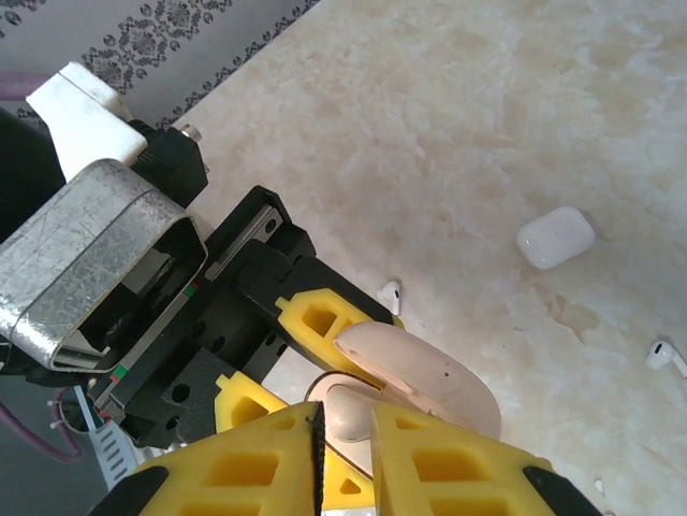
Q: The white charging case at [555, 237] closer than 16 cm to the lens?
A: no
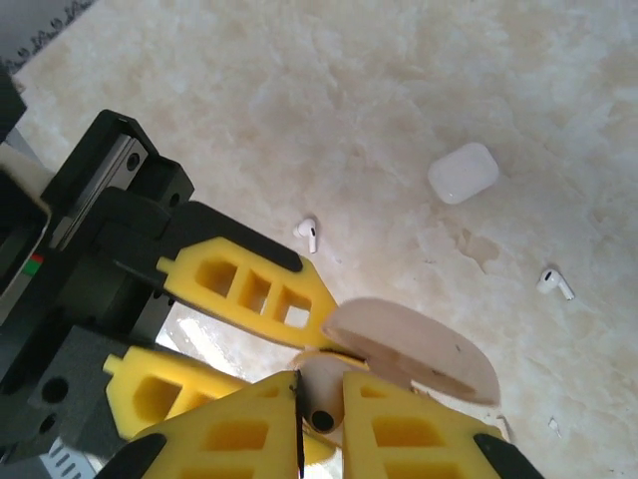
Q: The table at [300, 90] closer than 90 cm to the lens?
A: yes
